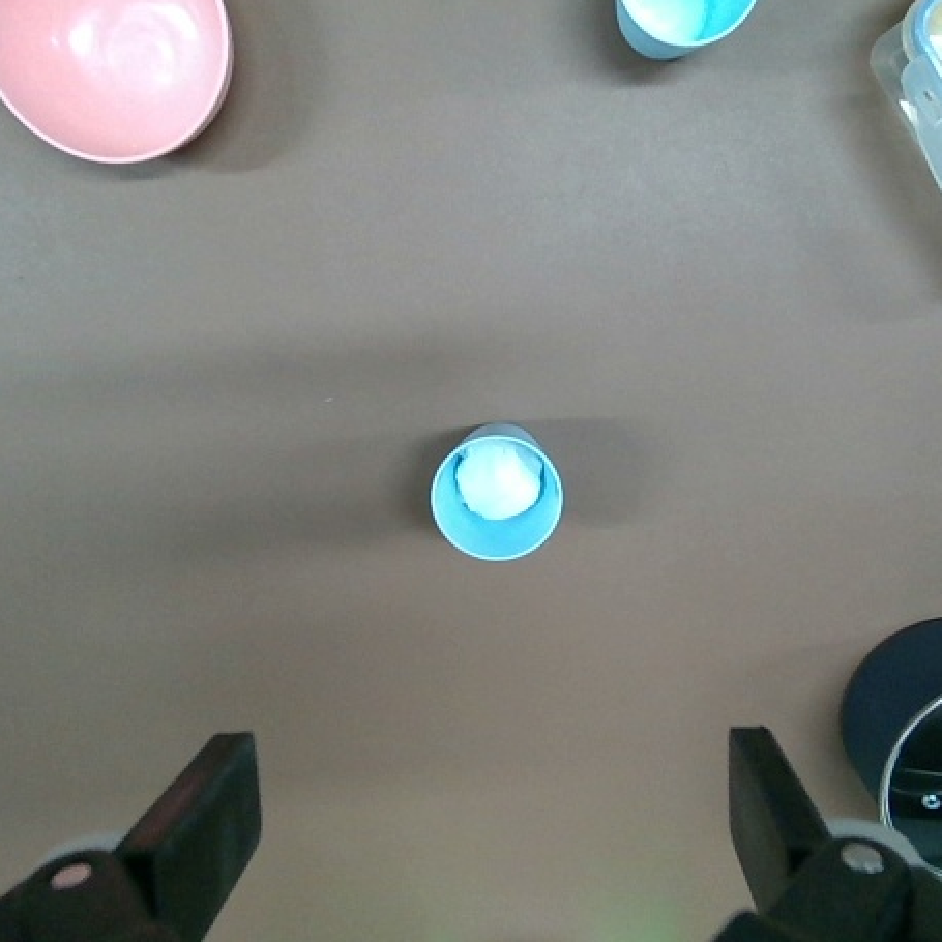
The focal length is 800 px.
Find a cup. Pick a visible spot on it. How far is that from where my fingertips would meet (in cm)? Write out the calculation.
Where the fingertips would meet: pixel (496, 740), depth ≈ 16.4 cm
Cup: pixel (514, 537), depth ≈ 50.3 cm
Forward = object depth - fingertip depth = 50.3 - 16.4 = 33.9 cm
Right of the fingertips ≈ -1.1 cm
Down from the fingertips ≈ -0.4 cm
Straight-line distance = sqrt(forward^2 + right^2 + down^2) = sqrt(33.9^2 + (-1.1)^2 + (-0.4)^2) = 33.9 cm
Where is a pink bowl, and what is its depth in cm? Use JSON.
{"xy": [104, 42], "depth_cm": 46.2}
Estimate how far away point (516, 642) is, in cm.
58.1
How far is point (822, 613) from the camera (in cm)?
58.2
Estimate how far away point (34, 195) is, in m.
0.495
